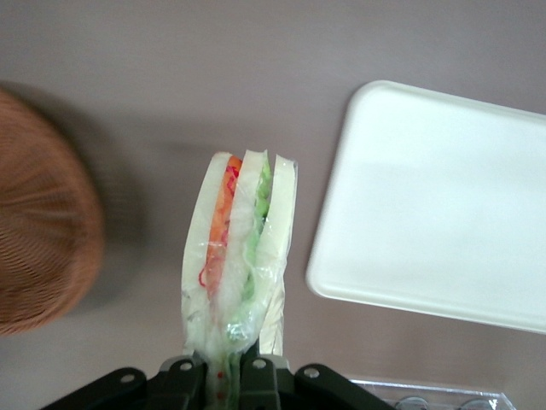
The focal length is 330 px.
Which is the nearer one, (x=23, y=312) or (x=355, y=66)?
(x=355, y=66)

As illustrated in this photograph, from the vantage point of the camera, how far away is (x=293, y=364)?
1.548ft

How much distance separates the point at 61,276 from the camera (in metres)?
0.386

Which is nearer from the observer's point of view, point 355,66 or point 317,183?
point 355,66

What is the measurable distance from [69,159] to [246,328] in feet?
0.998

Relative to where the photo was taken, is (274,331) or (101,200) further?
(101,200)

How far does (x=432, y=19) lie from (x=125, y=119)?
1.122ft

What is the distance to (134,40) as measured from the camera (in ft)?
1.118

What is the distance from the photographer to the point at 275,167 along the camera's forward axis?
0.168 metres

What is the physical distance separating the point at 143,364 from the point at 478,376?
48.7cm

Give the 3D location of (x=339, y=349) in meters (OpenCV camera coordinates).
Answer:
(0.091, 0.198, 0.465)

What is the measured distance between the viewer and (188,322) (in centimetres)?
13.0

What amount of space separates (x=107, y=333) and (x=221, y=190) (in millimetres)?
400

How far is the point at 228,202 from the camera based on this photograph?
0.504 feet

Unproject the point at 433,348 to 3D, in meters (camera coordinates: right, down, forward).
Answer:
(0.225, 0.197, 0.467)

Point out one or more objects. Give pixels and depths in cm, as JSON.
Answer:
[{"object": "basket", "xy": [43, 248], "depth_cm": 39.0}, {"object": "sandwich", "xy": [240, 248], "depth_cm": 14.0}, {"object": "tray", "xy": [444, 196], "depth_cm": 39.6}]

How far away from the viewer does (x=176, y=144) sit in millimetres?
374

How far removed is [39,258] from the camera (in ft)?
1.291
